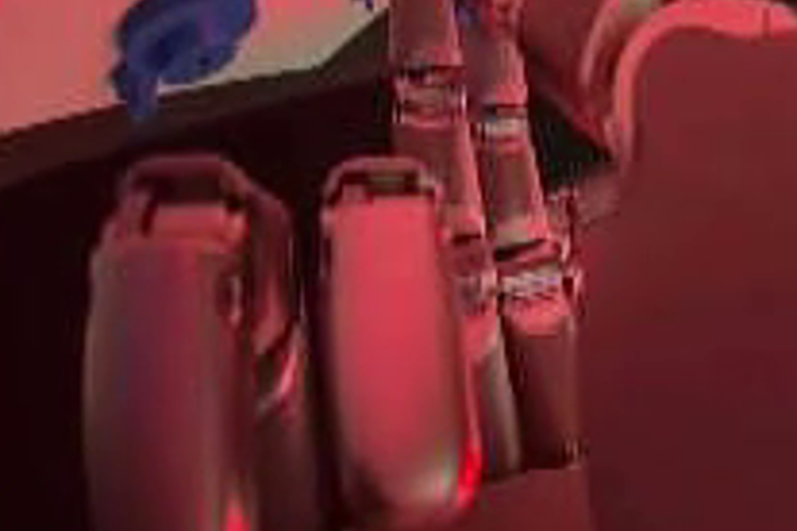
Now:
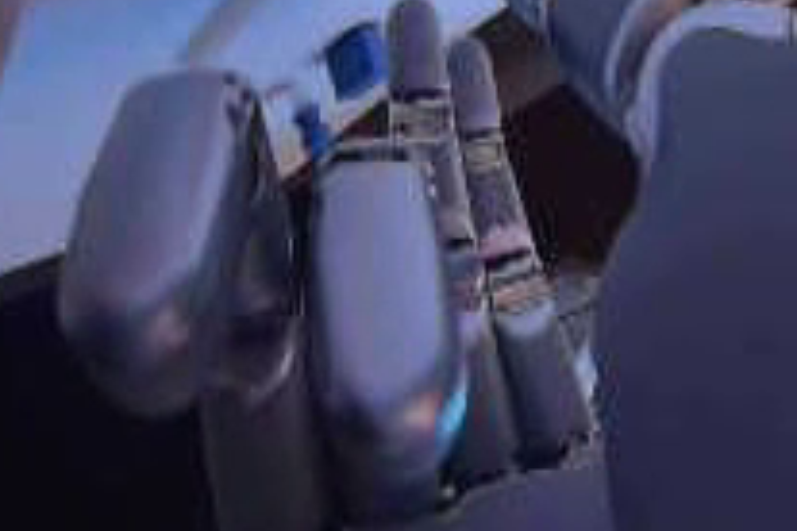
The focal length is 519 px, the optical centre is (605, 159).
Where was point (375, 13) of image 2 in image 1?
out of view
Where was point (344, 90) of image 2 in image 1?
out of view
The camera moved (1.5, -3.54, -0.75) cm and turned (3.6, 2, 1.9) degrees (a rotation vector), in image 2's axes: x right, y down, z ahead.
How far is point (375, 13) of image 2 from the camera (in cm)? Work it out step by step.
Match in image 1: out of view, so can't triangulate
Estimated depth ~ 17.7 cm
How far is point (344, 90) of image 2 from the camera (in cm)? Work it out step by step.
Match in image 1: out of view, so can't triangulate
Estimated depth ~ 17.6 cm
